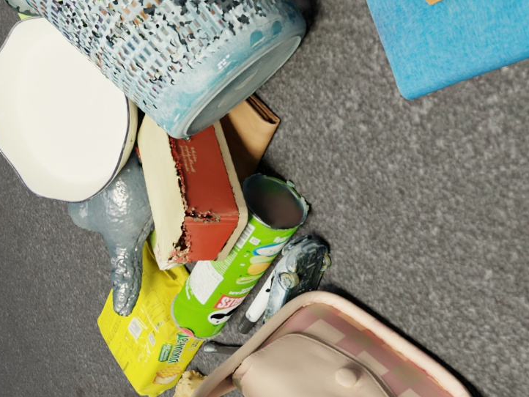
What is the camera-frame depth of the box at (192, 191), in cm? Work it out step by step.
Opposite edges: (146, 115), (169, 268)
Actual span across the line of sight ~ 15.4 cm
Span in the image = sqrt((169 - 146)**2 + (268 - 115)**2) = 155 px
Focal length ~ 670 px
Depth = focal length * actual span / span in the image = 670 * 15.4 / 155 = 66.6 cm
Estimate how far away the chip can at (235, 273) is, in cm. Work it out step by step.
Opposite edges: (288, 182), (195, 337)
Actual span across the line of sight ~ 19.7 cm
Span in the image = sqrt((288 - 195)**2 + (337 - 182)**2) = 181 px
Depth = focal length * actual span / span in the image = 670 * 19.7 / 181 = 72.9 cm
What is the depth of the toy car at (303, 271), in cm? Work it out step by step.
Opposite edges: (309, 234), (265, 321)
Actual span across the line of sight ~ 9.7 cm
Span in the image = sqrt((309 - 265)**2 + (321 - 234)**2) = 97 px
Depth = focal length * actual span / span in the image = 670 * 9.7 / 97 = 67.0 cm
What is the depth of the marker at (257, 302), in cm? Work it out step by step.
Opposite edges: (274, 272), (237, 329)
Actual span across the line of sight ~ 7.6 cm
Span in the image = sqrt((274 - 237)**2 + (329 - 272)**2) = 68 px
Depth = focal length * actual span / span in the image = 670 * 7.6 / 68 = 74.9 cm
